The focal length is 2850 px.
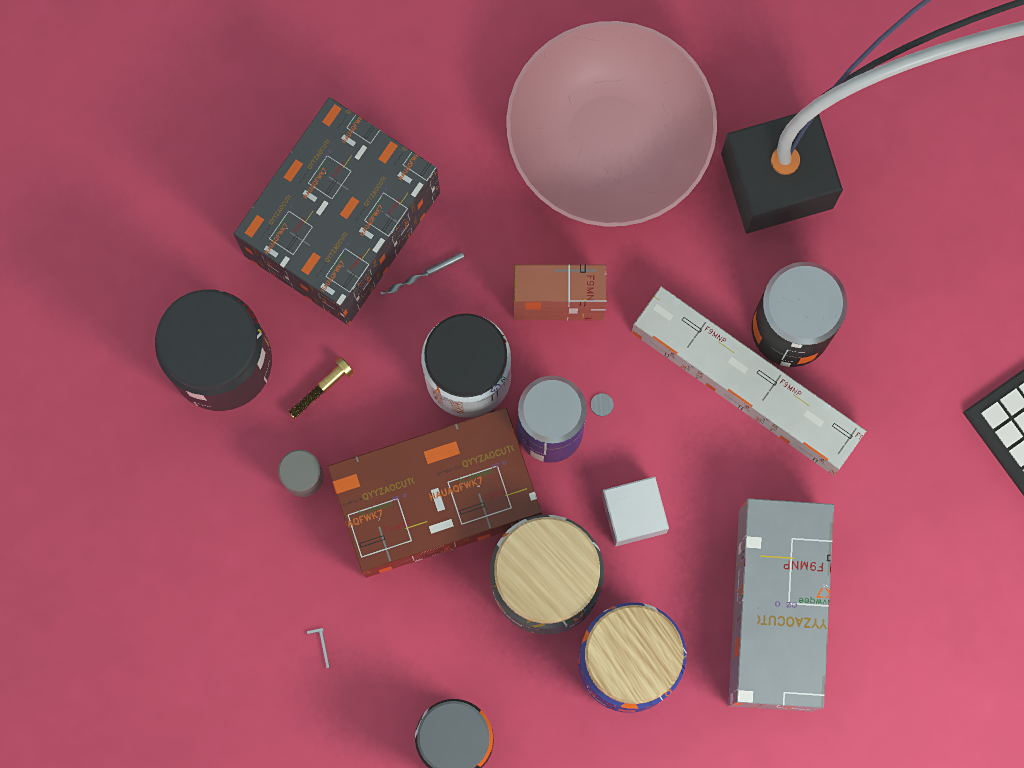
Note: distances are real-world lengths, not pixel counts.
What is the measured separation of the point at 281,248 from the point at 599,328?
10.88 inches

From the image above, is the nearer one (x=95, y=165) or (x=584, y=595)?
(x=584, y=595)

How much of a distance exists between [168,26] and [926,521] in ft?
2.466

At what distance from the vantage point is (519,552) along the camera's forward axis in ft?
7.266

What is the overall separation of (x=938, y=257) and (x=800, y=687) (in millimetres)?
391

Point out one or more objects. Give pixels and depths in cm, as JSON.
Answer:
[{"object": "coin", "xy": [602, 404], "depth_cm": 233.3}, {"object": "bowl", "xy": [611, 123], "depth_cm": 236.6}]

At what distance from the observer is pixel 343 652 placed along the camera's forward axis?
230.6 centimetres

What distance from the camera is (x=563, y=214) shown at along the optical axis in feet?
7.567

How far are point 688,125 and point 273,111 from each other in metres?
0.346

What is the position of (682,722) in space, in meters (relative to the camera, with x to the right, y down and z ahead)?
(0.138, 0.273, 2.297)

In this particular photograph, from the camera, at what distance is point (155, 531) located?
2.321m

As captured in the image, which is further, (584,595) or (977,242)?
(977,242)

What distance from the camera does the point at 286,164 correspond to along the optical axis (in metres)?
2.268

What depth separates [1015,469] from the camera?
231.2 cm

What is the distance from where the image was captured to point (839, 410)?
2334 millimetres

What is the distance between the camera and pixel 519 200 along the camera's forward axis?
2.361m

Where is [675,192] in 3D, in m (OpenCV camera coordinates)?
(0.134, -0.157, 2.328)
